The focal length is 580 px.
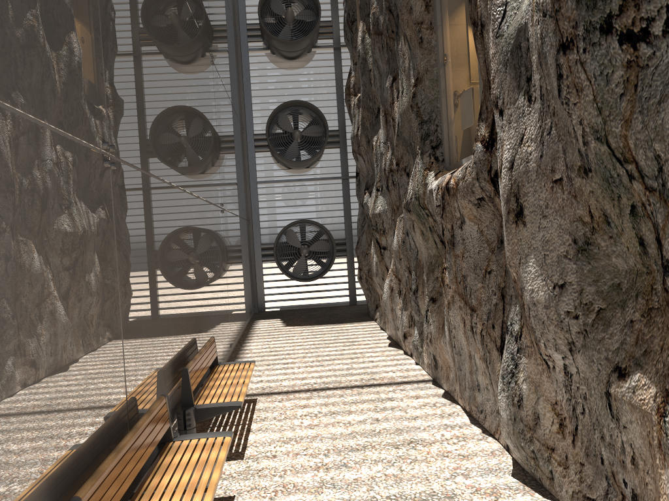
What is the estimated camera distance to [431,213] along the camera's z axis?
6745 mm

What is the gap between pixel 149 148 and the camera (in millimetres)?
4928

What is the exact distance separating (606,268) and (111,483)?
2.98 metres

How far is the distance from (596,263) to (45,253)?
118 inches

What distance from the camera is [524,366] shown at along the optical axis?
4.23 m

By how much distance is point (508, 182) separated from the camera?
161 inches

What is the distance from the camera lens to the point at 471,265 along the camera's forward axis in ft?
17.8

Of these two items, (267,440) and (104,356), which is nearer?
(104,356)

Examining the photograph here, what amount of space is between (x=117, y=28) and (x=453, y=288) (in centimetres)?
378

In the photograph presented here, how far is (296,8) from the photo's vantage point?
1616 cm

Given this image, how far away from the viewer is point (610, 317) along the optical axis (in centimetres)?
333

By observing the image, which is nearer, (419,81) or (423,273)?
(419,81)

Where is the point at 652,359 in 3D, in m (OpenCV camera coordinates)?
(1.61, 0.55, 2.93)

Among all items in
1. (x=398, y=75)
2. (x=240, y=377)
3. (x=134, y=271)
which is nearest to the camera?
(x=134, y=271)

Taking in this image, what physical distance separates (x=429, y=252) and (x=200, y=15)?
4.96m

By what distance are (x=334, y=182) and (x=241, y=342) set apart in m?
6.57

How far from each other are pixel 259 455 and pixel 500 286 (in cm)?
259

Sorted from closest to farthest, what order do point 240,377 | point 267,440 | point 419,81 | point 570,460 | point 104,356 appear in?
point 104,356 → point 570,460 → point 267,440 → point 240,377 → point 419,81

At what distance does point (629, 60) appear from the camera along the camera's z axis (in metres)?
2.76

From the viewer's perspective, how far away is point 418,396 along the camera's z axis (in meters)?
6.70

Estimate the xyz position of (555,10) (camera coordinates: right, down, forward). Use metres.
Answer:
(1.20, -1.31, 3.15)

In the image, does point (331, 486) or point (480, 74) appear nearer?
point (331, 486)

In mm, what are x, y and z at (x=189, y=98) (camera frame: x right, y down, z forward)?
(-1802, -1891, 7214)
